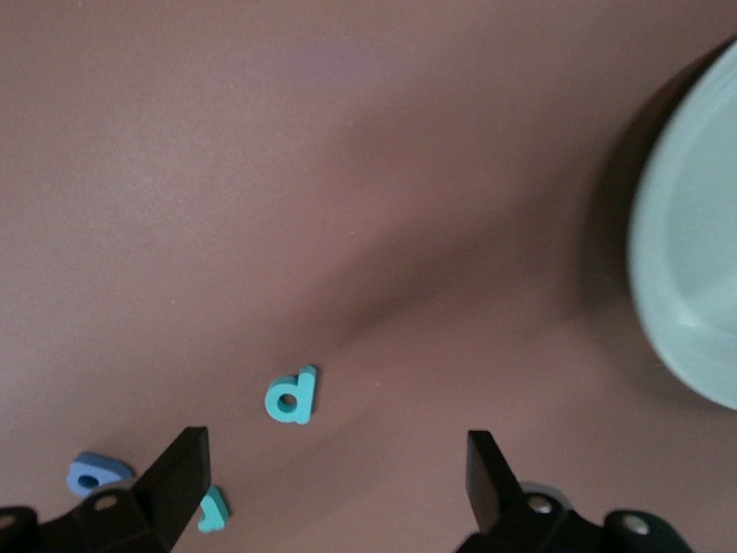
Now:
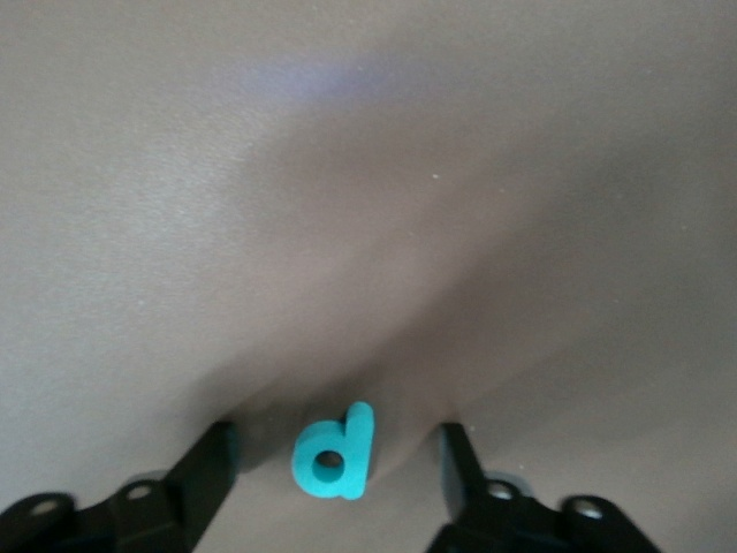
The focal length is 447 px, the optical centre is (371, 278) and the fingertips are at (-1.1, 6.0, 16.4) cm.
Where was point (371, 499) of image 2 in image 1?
[314, 425]
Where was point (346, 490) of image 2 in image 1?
[298, 418]
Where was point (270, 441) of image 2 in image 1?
[250, 383]
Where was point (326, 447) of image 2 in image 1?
[286, 391]
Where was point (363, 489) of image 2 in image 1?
[309, 418]
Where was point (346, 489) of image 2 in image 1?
[298, 417]
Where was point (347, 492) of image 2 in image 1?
[298, 419]
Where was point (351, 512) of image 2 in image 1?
[301, 432]
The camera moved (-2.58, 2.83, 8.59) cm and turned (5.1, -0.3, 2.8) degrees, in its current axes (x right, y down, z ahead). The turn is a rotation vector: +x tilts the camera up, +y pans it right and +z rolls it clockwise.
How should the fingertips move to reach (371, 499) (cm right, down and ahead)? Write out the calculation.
Match in image 1: (314, 425)
Lens distortion: small
Without the rotation = (314, 425) rotated by (-5.1, 0.3, -2.8) degrees = (323, 473)
Shift in x = 323 − 371 = -48 px
Pixels from centre = 323 − 371 = -48 px
Depth = (focal length × move right − pixels from centre × move ahead) ÷ shift = (447 × (-2.58) − (-48) × 8.59) ÷ (-48) = (-1153.26 − (-412.32)) ÷ (-48) = -740.94 ÷ (-48) = 15.4 cm
Right of the camera = (x − centre x) × depth ÷ focal length = (371 − 371) × 15.4 ÷ 447 = 0.0 cm
Down from the camera = (y − centre y) × depth ÷ focal length = (499 − 278) × 15.4 ÷ 447 = 7.6 cm
From the fingertips = (right, down, depth) − fingertips = (0.0, 7.6, 15.4) − (-1.1, 6.0, 16.4) = (1.1, 1.6, -1.0) cm
Between the fingers? maybe
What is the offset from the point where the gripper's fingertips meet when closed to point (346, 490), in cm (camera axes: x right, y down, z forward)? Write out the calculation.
Match in image 1: (298, 418)
Lens distortion: small
Without the rotation = (298, 418) rotated by (-5.1, 0.3, -2.8) degrees = (306, 466)
Shift in x = 306 − 346 = -40 px
Pixels from centre = 306 − 371 = -65 px
Depth = (focal length × move right − pixels from centre × move ahead) ÷ shift = (447 × (-2.58) − (-65) × 8.59) ÷ (-40) = (-1153.26 − (-558.35)) ÷ (-40) = -594.91 ÷ (-40) = 14.9 cm
Right of the camera = (x − centre x) × depth ÷ focal length = (346 − 371) × 14.9 ÷ 447 = -0.8 cm
Down from the camera = (y − centre y) × depth ÷ focal length = (490 − 278) × 14.9 ÷ 447 = 7.1 cm
From the fingertips = (right, down, depth) − fingertips = (-0.8, 7.1, 14.9) − (-1.1, 6.0, 16.4) = (0.3, 1.1, -1.5) cm
Between the fingers? yes
